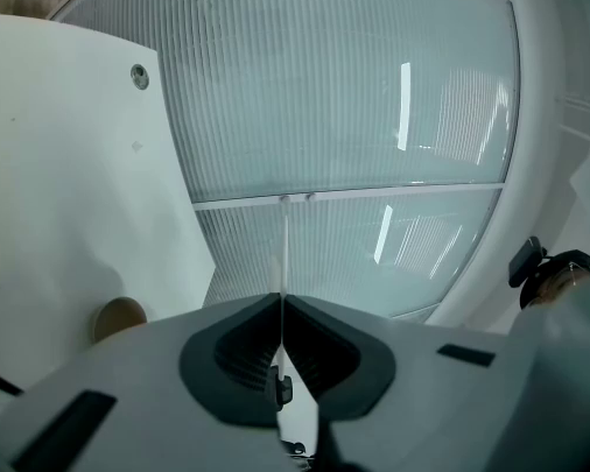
- Tell me: point (338,83) or point (196,253), which is nearer the camera?
- Point (338,83).
- What is the distance between the camera and point (194,63), in cm?
- 32.8 centimetres.
- depth from camera for point (379,300)
Use cm.
- 113.7 centimetres.
- Looking at this photo, would you say point (324,265) is nearer to the camera than point (275,182)?
- Nope.
- Quick one: depth of point (182,202), in cm?
- 48.0 centimetres.
- What's the spatial distance between point (338,83) and point (275,182), in cm?
- 39.2 centimetres.
- Let me check the distance from point (196,253) to point (379,300). Use cm.
- 114.5 centimetres.
